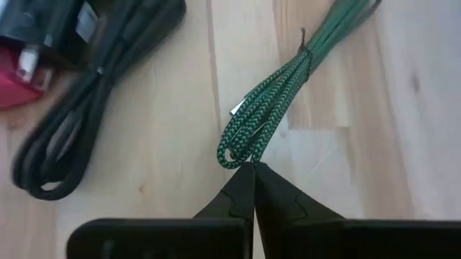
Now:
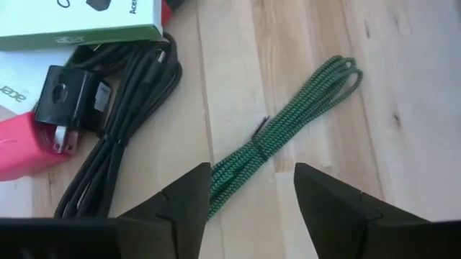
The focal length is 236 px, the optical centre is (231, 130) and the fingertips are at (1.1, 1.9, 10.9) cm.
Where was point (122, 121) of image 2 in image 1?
[113, 50]
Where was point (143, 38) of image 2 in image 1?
out of view
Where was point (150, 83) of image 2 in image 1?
[150, 9]
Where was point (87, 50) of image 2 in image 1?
out of view
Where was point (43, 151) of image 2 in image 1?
[3, 76]
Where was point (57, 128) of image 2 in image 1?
[23, 51]
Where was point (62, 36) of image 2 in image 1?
out of view
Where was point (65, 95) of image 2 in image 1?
[38, 0]
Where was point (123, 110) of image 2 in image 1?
[115, 37]
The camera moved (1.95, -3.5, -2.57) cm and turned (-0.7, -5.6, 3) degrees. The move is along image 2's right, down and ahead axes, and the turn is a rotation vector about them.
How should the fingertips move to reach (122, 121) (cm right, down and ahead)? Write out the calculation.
Match in image 1: (113, 50)
Lens distortion: small
With the camera's turn undone = (113, 50) rotated by (0.7, 5.6, -3) degrees = (136, 56)
Parallax in y = 56 − 121 = -65 px
Pixels from centre = 56 − 130 = -74 px
Depth = (focal length × move down − pixels from centre × move ahead) / parallax = (236 × (-3.5) − (-74) × (-2.57)) / (-65) = (-826 − 190.18) / (-65) = -1016.18 / (-65) = 15.6 cm
Right of the camera = (x − centre x) × depth / focal length = (122 − 231) × 15.6 / 236 = -7.2 cm
Down from the camera = (y − centre y) × depth / focal length = (121 − 130) × 15.6 / 236 = -0.6 cm
Offset = (right, down, depth) − fingertips = (-7.2, -0.6, 15.6) − (1.1, 1.9, 10.9) = (-8.3, -2.5, 4.7) cm
Between the fingers? no
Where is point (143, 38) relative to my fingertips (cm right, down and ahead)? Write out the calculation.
Match in image 1: out of view, so can't triangulate
Estimated depth ≈ 15.6 cm
Right of the camera = (x − centre x) × depth / focal length = (143 − 231) × 15.6 / 236 = -5.8 cm
Down from the camera = (y − centre y) × depth / focal length = (38 − 130) × 15.6 / 236 = -6.1 cm
Offset = (right, down, depth) − fingertips = (-5.8, -6.1, 15.6) − (1.1, 1.9, 10.9) = (-6.9, -8.0, 4.7) cm
Between the fingers? no
